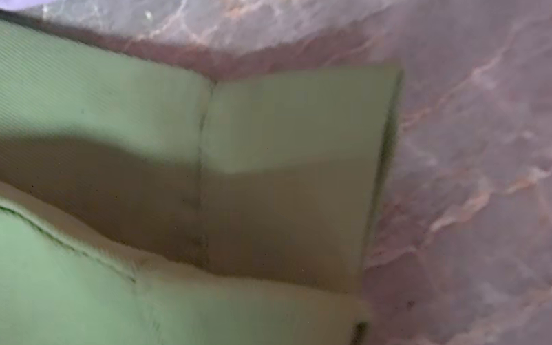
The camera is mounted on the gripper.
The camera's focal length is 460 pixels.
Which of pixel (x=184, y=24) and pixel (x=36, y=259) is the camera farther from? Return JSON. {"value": "pixel (x=184, y=24)"}
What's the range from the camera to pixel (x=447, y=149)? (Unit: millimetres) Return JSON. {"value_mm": 109}
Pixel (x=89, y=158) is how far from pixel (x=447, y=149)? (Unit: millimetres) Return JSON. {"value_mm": 82}
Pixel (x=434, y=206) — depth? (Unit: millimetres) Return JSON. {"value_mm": 108}
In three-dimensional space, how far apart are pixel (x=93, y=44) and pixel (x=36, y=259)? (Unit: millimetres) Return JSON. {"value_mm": 55}
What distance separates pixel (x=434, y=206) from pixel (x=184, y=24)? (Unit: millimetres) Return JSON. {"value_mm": 71}
